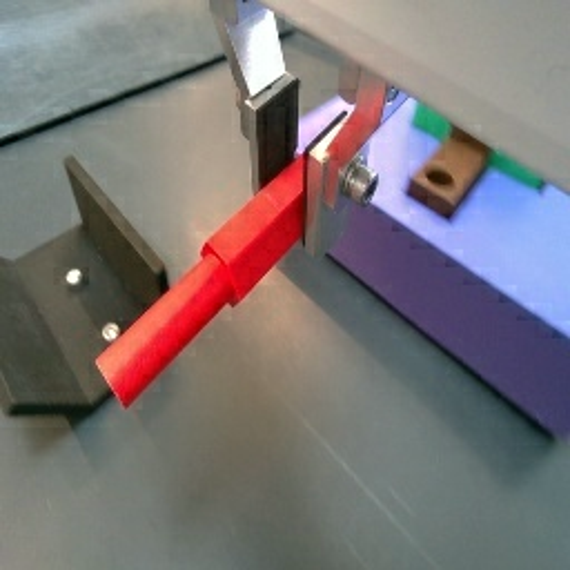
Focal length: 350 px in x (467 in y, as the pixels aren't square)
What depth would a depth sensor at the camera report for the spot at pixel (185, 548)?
15.9 cm.
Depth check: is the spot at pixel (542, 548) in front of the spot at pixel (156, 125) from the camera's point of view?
Yes.
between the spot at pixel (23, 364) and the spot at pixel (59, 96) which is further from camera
The spot at pixel (59, 96).
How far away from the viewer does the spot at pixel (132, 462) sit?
18.0 cm.
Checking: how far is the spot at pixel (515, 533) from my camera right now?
17.1 cm.
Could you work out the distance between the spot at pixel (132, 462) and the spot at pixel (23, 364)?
6.7 cm.
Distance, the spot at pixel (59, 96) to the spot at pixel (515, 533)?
46.5 cm.
